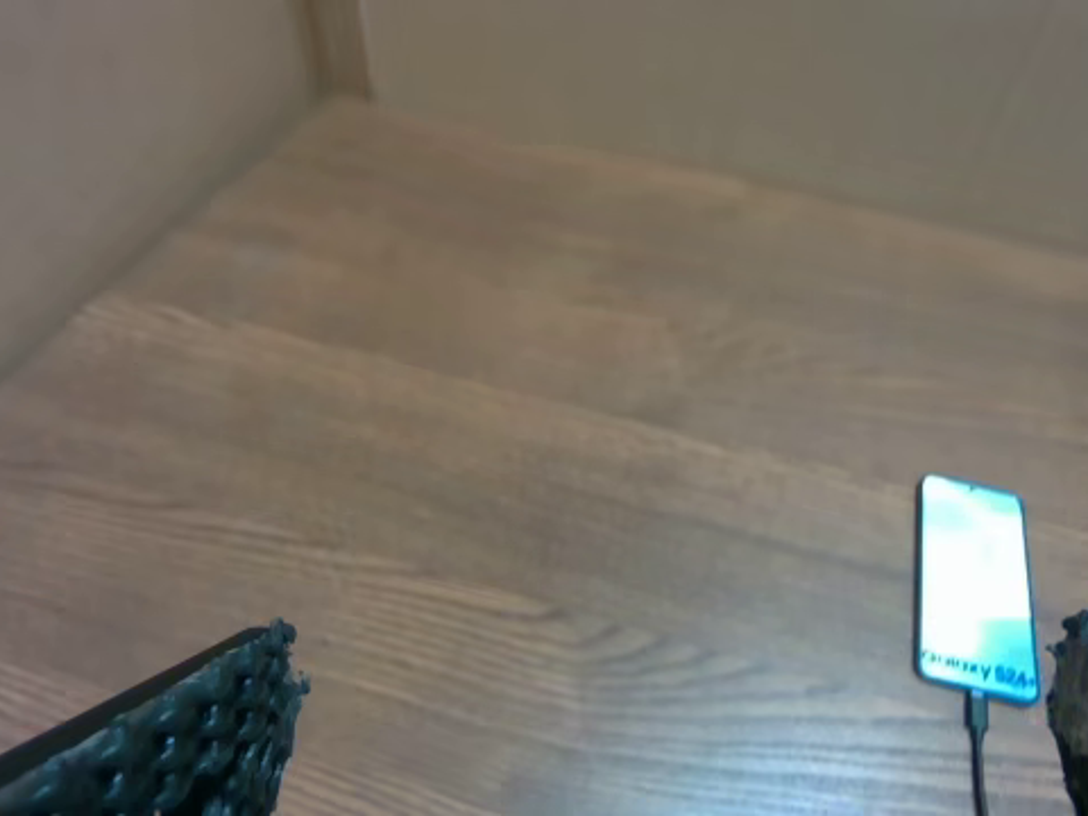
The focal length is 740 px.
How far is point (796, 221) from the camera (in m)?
0.767
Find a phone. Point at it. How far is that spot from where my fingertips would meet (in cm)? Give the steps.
Where the fingertips would meet: pixel (640, 670), depth ≈ 9.5 cm
Phone: pixel (975, 638), depth ≈ 47.4 cm
Forward = object depth − fingertip depth = 47.4 − 9.5 = 37.9 cm
Right of the fingertips ≈ 21.3 cm
Down from the fingertips ≈ 11.4 cm
Straight-line distance = √(forward² + right² + down²) = √(37.9² + 21.3² + 11.4²) = 44.9 cm
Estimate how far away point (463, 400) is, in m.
0.575
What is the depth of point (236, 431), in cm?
53.8
